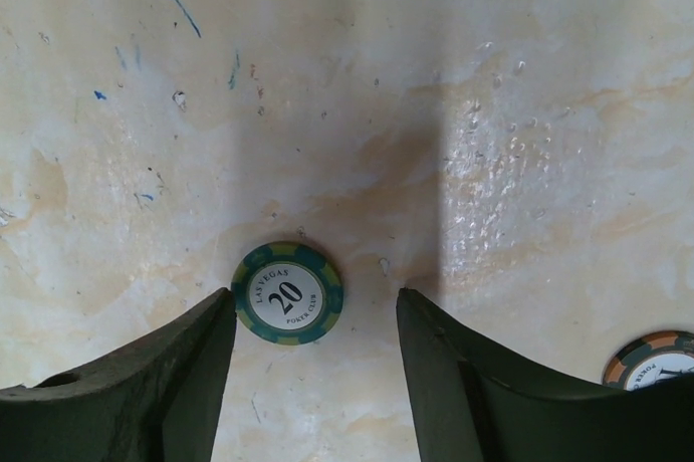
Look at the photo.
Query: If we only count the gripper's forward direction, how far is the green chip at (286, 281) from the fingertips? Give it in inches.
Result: 0.2 in forward.
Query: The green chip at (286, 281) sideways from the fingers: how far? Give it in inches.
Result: Around 0.4 in to the left.
